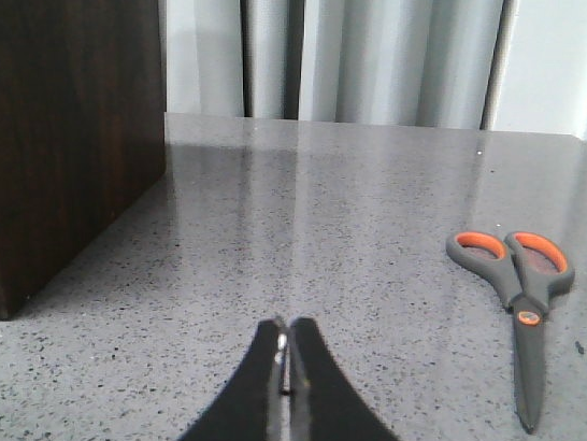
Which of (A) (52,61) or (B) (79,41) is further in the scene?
(B) (79,41)

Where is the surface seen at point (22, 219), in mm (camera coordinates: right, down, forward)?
(-140, 0, 273)

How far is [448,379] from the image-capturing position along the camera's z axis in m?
0.248

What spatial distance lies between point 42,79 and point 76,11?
54 millimetres

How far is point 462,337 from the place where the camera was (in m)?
0.278

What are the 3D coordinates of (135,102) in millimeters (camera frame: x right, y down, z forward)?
(-120, -90, 401)

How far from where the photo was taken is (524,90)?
0.686 metres

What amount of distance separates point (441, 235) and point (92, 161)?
251mm

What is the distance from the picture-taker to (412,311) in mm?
298

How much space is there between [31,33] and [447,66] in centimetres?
56.3

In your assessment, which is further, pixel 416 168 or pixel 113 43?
pixel 416 168

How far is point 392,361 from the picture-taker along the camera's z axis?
25.6cm

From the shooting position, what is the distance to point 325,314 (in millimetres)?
290

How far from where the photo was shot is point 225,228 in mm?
386

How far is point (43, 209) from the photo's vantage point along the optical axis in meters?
0.291

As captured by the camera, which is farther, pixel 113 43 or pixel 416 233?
pixel 416 233

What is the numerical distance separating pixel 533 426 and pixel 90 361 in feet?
0.643

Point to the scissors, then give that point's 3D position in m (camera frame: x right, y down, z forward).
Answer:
[518, 294], at (0.128, 0.042, 0.303)
